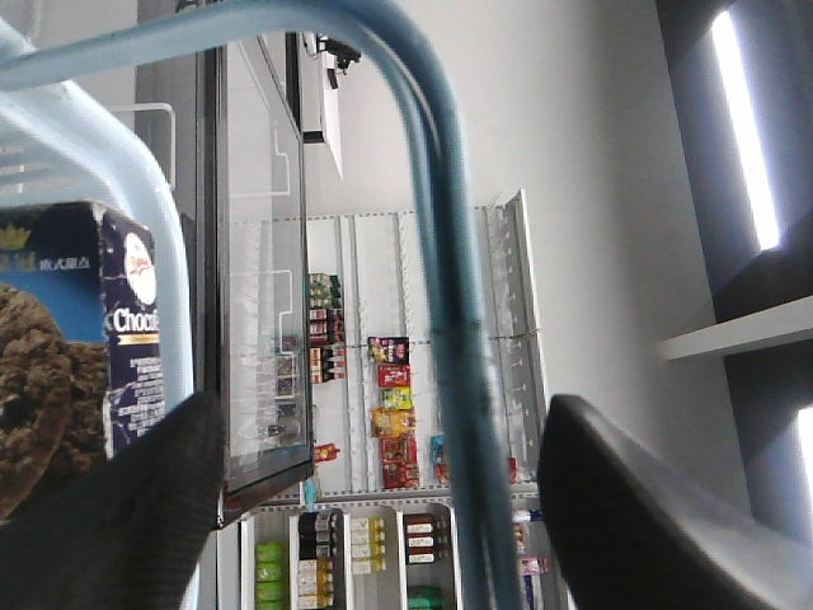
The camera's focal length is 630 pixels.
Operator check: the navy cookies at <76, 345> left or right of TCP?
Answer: Left
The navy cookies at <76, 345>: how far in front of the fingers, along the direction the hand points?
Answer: 5.7 centimeters
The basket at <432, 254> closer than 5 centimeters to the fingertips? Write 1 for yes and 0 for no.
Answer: 1
